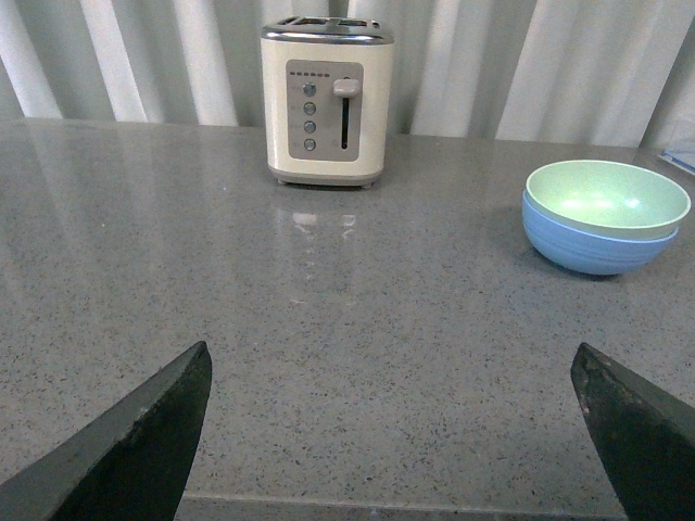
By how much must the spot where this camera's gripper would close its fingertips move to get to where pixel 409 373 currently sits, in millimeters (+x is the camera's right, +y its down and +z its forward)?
(34, 51, 193)

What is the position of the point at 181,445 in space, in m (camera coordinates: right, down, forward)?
(-0.033, 0.035, 0.085)

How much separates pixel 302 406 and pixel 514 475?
4.97 inches

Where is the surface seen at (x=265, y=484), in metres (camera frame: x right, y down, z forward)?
(-0.043, 0.114, 0.225)

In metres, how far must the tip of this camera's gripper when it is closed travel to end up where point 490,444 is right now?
0.184

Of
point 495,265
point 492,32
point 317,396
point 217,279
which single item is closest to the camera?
point 317,396

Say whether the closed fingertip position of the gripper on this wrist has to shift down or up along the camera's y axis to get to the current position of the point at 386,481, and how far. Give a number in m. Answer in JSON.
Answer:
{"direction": "down", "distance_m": 0.092}

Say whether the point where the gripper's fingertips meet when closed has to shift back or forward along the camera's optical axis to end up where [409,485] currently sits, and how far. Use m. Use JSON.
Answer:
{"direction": "forward", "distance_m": 0.125}

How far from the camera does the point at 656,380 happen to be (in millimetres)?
296

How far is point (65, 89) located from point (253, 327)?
2.466ft

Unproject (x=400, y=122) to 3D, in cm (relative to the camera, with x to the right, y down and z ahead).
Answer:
(9.8, -26.7, 79.7)

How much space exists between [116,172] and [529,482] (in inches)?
24.26

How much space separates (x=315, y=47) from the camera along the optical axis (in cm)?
45.5

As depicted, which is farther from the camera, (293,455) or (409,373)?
(409,373)

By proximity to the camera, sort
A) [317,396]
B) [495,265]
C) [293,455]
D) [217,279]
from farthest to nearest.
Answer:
[495,265]
[217,279]
[317,396]
[293,455]

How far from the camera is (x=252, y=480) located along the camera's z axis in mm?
227

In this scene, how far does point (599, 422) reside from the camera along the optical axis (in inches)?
3.57

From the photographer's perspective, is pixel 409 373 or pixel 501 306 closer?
pixel 409 373

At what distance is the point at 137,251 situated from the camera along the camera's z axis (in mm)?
423

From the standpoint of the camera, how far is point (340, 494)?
0.222m

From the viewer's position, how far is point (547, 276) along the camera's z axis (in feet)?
1.329

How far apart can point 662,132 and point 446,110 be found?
0.399 m

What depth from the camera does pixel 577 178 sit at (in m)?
0.452

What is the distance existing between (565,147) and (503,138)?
0.113m

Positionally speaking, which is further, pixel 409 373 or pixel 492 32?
pixel 492 32

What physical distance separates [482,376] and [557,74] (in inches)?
25.86

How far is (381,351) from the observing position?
31.3 cm
